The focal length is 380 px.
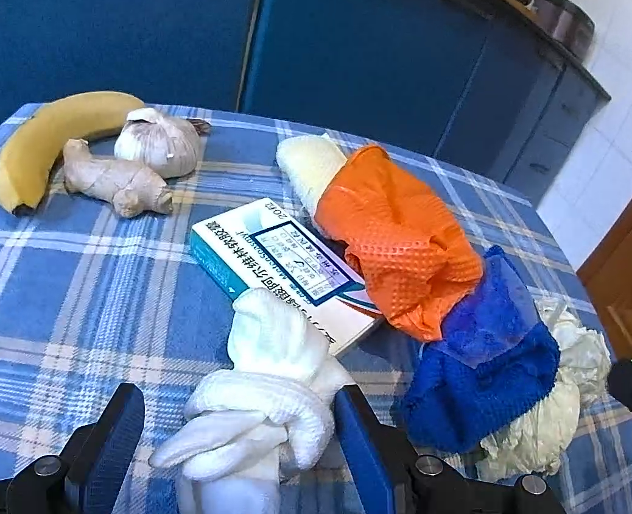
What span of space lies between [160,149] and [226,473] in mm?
180

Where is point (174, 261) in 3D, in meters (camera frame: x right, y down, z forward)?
(-0.069, 0.002, 0.176)

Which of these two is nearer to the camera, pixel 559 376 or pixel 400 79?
pixel 559 376

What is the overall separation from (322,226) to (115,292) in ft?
0.342

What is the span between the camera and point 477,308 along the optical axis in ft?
0.499

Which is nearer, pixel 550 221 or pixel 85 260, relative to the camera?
pixel 85 260

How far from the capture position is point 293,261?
17.3cm

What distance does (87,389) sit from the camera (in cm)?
11.7

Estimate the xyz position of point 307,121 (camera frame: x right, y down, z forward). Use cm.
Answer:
(-0.7, -22.4, 59.6)

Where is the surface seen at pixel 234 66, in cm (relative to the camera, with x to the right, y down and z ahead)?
(-10.2, -26.9, 47.0)

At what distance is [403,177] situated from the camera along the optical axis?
22.9cm

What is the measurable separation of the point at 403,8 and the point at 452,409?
597mm

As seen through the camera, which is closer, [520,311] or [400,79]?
[520,311]

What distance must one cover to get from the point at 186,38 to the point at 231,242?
0.385 m

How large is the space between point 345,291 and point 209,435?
0.096 m

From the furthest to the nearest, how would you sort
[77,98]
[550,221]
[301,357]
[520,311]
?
1. [550,221]
2. [77,98]
3. [520,311]
4. [301,357]

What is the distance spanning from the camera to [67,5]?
0.295 metres

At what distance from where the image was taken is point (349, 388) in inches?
4.43

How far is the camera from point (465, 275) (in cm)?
15.5

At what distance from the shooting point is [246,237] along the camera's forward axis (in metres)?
0.175

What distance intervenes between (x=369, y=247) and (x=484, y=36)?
0.714m

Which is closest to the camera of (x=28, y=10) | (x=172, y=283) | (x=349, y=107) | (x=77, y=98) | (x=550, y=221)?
(x=172, y=283)

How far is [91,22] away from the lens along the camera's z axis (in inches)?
12.90
